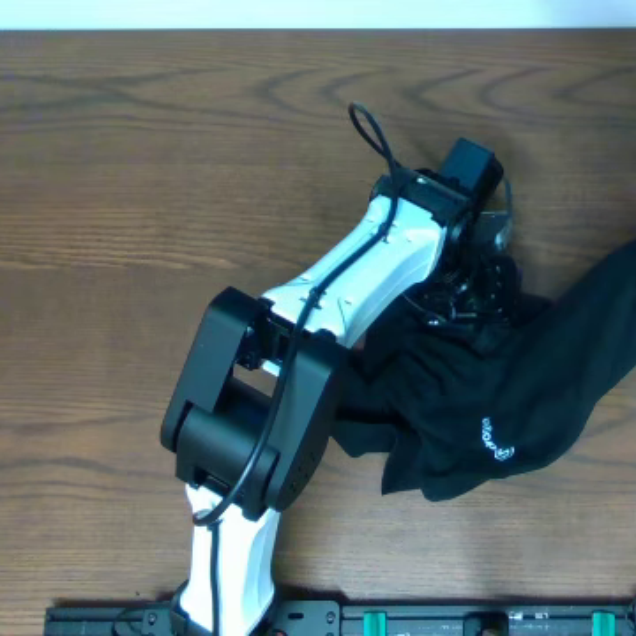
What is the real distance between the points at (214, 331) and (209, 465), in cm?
8.9
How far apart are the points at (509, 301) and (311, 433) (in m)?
0.35
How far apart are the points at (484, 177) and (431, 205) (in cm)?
11.9
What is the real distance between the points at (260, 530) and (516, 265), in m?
0.37
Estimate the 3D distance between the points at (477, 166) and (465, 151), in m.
0.02
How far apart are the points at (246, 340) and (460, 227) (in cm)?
21.2
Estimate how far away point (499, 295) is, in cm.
79.6
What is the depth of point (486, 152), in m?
0.73
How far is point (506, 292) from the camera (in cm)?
79.4
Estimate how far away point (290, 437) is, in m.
0.49
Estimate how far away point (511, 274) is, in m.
0.80
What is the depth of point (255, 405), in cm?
52.6
